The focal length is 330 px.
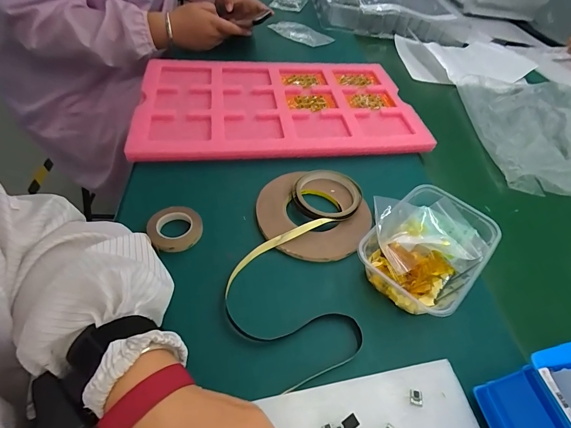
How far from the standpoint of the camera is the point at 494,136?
2.019 feet

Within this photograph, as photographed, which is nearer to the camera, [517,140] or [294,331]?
[294,331]

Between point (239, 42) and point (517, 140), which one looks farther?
point (239, 42)

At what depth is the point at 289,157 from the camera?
0.52 metres

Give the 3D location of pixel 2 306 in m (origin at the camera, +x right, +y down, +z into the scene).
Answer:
(-0.226, 0.074, 0.268)

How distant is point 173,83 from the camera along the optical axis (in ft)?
2.05

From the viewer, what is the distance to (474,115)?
2.146ft

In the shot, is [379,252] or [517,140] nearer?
[379,252]

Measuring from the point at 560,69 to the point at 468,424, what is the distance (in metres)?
1.01

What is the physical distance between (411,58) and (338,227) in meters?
0.67

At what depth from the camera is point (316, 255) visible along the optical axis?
15.58 inches

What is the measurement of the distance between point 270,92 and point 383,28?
0.46m

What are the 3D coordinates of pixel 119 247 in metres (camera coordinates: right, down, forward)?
(-0.162, 0.032, 0.324)

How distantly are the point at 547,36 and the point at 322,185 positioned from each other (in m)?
1.20

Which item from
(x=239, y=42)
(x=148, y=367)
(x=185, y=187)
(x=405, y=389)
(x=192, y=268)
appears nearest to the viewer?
(x=148, y=367)

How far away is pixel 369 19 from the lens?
0.86 meters

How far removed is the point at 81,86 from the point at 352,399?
86.5cm

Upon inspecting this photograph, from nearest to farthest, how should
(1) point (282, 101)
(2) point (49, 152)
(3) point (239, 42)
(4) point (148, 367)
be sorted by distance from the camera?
(4) point (148, 367) < (1) point (282, 101) < (3) point (239, 42) < (2) point (49, 152)

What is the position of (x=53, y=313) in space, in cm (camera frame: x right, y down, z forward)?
(-17.7, 7.6, 25.5)

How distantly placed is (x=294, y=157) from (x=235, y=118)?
0.437ft

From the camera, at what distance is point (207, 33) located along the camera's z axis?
31.20 inches

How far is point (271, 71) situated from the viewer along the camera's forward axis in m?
0.68

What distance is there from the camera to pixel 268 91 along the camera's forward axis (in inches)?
24.82
